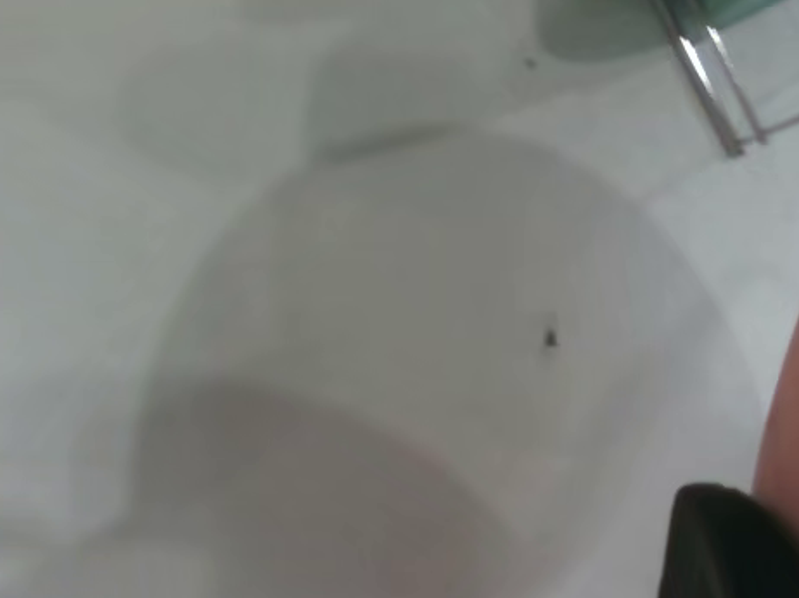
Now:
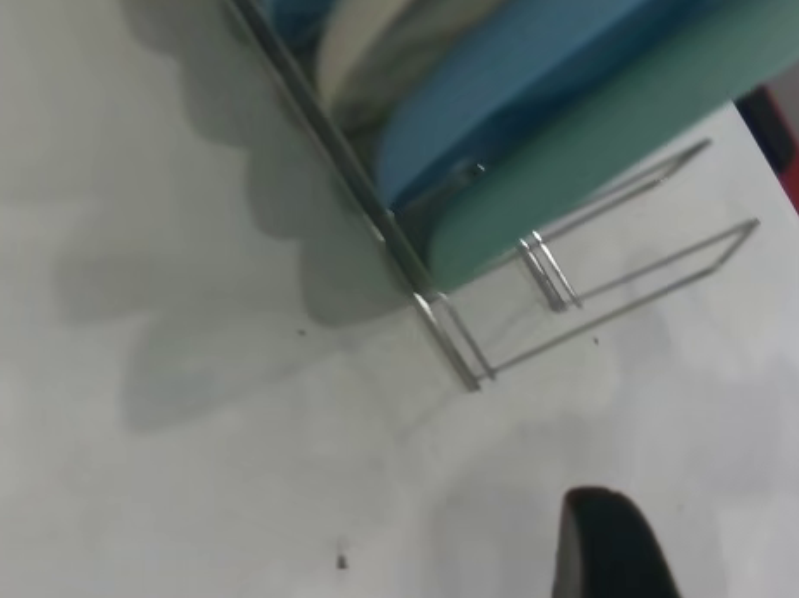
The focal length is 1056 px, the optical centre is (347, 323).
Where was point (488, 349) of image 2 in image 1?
[761, 106]
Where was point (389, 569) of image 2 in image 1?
[610, 352]
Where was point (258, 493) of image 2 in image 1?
[463, 247]
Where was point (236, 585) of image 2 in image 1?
[429, 346]
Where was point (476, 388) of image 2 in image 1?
[739, 153]
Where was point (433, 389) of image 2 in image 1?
[685, 151]
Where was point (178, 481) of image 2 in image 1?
[372, 222]
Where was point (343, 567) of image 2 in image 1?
[550, 344]
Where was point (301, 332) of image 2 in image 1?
[531, 65]
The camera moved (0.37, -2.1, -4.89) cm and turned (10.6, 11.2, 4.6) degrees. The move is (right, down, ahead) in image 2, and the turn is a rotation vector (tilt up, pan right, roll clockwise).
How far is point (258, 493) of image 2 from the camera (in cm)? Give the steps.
Match in image 1: (463, 247)
Lens distortion: small
Corrected for the turn = (463, 247) rotated by (-10.6, -11.2, -4.6) degrees = (257, 443)
Disparity in y = 443 - 493 = -50 px
Pixels from centre = 443 - 323 = 120 px
Depth = (focal length × move down - pixels from centre × move ahead) / disparity = (1056 × (-2.1) - 120 × (-4.89)) / (-50) = (-2217.6 - (-586.8)) / (-50) = -1630.8 / (-50) = 32.6 cm
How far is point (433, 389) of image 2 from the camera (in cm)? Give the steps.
Match in image 1: (685, 151)
Lens distortion: small
Corrected for the turn = (685, 151) rotated by (-10.6, -11.2, -4.6) degrees = (459, 334)
Disparity in y = 334 - 389 = -55 px
Pixels from centre = 334 - 323 = 11 px
Depth = (focal length × move down - pixels from centre × move ahead) / disparity = (1056 × (-2.1) - 11 × (-4.89)) / (-55) = (-2217.6 - (-53.79)) / (-55) = -2163.81 / (-55) = 39.3 cm
